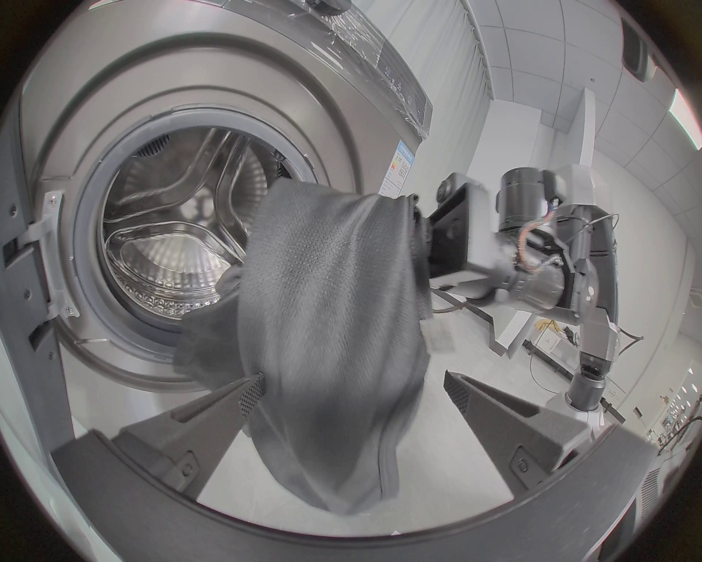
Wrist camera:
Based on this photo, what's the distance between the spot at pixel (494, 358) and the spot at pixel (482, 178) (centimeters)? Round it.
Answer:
I get 209 cm.
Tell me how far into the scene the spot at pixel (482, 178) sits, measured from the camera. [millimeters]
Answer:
Depth: 1909 mm.
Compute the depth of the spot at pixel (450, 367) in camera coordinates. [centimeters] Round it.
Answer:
Approximately 98 cm.
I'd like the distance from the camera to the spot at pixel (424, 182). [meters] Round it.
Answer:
Around 1.40 m.
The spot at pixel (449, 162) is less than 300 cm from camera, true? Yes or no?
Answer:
yes
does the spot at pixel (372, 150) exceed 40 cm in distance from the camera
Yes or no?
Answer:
no
